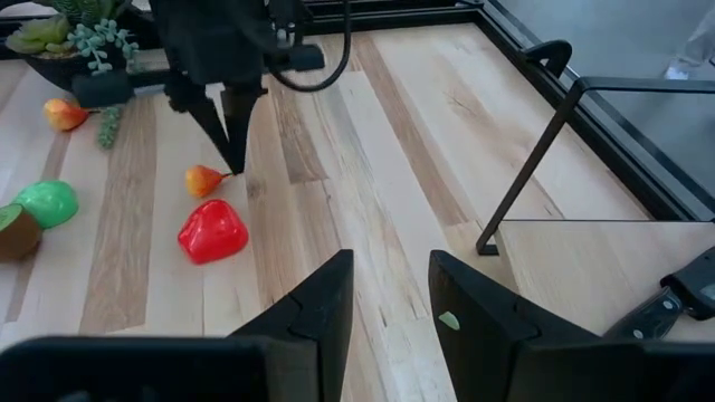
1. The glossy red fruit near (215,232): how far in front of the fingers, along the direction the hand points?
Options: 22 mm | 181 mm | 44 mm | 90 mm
181 mm
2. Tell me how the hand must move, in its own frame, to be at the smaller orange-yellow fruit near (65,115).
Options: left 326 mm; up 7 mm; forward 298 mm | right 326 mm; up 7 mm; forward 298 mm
left 326 mm; up 7 mm; forward 298 mm
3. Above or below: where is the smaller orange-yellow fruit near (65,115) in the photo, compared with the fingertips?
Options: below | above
above
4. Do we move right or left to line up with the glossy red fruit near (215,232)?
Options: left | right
left
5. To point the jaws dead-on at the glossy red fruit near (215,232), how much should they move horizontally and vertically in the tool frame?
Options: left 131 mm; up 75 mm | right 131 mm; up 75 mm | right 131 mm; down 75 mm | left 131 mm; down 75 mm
left 131 mm; down 75 mm
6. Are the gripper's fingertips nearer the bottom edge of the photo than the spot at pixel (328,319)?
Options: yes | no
no
